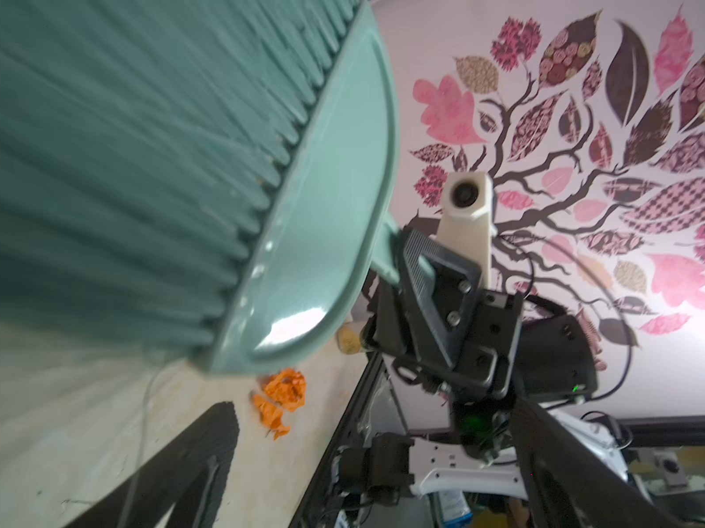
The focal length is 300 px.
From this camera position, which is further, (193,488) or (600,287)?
(600,287)

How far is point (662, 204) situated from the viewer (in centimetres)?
51.3

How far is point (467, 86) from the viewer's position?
57.3cm

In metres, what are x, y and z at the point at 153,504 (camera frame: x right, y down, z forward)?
(-0.042, 0.048, 0.069)

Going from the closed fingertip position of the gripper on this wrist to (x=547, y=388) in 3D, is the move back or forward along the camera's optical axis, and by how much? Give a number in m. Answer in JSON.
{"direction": "forward", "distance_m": 0.118}

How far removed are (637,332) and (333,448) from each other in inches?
25.88

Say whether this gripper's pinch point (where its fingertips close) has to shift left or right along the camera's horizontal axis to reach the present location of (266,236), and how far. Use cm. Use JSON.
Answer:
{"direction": "left", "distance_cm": 2.7}

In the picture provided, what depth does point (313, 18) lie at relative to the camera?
80 mm

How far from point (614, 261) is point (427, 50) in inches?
21.85

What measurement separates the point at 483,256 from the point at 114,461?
1.188ft

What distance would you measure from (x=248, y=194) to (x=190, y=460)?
65mm

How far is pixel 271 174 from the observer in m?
0.075

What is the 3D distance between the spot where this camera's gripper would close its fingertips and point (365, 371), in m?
0.663

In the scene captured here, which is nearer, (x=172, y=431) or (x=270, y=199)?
(x=270, y=199)

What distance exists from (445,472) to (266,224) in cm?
49.7

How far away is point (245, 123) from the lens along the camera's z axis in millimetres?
68

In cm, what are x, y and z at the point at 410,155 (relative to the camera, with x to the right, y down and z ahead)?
(13.1, -23.0, 64.9)

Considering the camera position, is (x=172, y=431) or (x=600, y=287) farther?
(x=600, y=287)

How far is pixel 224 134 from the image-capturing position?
0.065 meters

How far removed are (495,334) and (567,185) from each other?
546 mm

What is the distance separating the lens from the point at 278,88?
74mm

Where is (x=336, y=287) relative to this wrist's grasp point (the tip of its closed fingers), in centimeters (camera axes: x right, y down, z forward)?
(-1.1, -3.9, 1.1)

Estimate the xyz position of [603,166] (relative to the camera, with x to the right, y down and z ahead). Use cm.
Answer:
(48.3, -17.6, 52.9)

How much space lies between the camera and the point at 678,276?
0.536 m

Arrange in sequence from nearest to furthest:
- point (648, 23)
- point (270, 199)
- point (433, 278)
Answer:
point (270, 199) < point (433, 278) < point (648, 23)

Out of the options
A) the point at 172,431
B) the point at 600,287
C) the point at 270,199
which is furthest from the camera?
the point at 600,287

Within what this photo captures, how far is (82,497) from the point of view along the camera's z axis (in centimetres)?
26.7
